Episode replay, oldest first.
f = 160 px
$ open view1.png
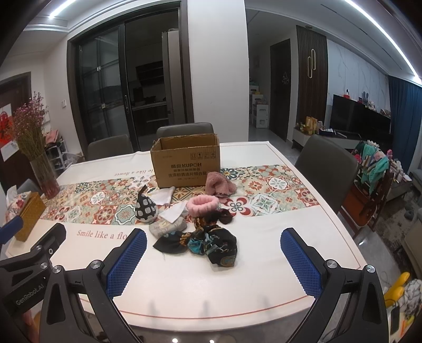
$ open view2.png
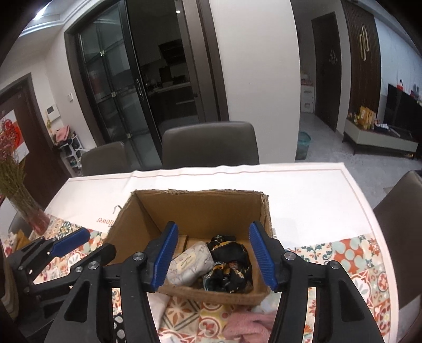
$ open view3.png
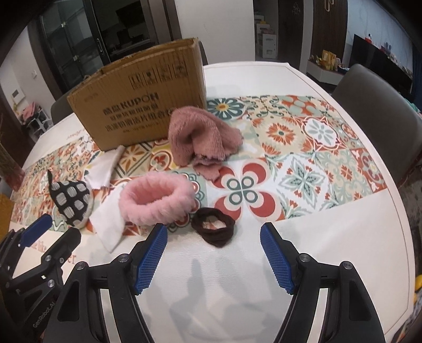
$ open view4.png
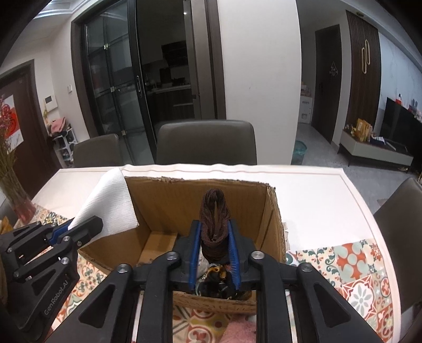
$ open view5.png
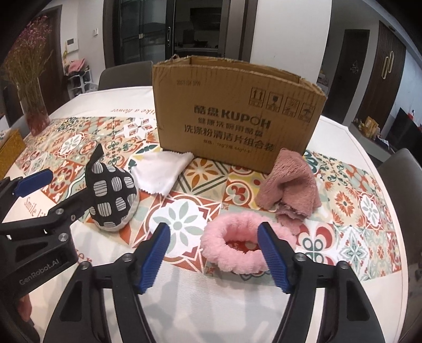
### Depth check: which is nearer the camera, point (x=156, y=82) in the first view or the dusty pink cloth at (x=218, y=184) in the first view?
The dusty pink cloth at (x=218, y=184) in the first view, I think.

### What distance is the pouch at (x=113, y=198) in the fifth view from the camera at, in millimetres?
Looks like 163 mm.

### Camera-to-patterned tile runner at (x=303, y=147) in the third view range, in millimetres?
The depth is 236 mm.

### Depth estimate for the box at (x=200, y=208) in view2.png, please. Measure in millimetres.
Estimated at 273 mm.

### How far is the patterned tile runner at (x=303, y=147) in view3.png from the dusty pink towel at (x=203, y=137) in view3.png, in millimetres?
164 mm

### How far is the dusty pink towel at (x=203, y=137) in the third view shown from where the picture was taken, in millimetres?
Around 214 mm.

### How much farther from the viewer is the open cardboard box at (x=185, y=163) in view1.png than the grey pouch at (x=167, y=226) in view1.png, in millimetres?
Estimated 125 mm.

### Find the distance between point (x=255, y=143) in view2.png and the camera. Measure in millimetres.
That's 562 mm.

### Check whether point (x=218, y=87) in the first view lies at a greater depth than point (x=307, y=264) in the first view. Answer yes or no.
Yes

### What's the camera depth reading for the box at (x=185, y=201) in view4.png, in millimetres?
Its depth is about 244 mm.

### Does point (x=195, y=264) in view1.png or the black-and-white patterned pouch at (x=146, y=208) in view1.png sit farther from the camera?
It's the black-and-white patterned pouch at (x=146, y=208) in view1.png.

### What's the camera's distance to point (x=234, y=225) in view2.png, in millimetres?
It's about 291 mm away.

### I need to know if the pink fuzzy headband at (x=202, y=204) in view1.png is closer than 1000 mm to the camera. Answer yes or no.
Yes

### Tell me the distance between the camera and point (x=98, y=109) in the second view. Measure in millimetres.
It's about 1371 mm away.

